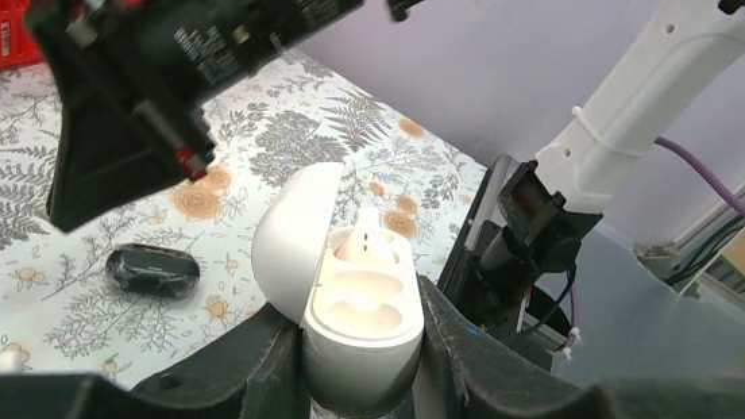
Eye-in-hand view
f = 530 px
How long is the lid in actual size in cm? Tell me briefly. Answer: Physically, the lid is about 2.9cm in length.
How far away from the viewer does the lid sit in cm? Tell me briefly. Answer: From the viewpoint of this photo, the lid is 9.7cm away.
